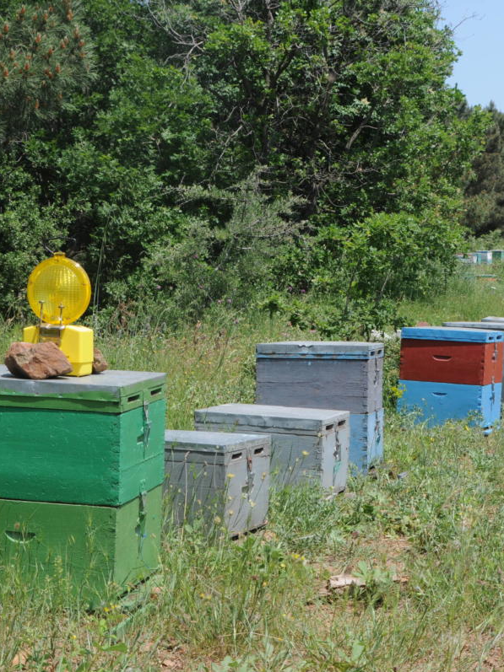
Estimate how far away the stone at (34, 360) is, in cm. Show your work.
Endpoints: (4, 363), (71, 363)
Actual size ~ 23.9 cm
Size in pixels = 71 - 4 = 67 px
Focal length ~ 860 px
Distance = focal length * actual size / size in pixels = 860 * 23.9 / 67 = 306.8 cm
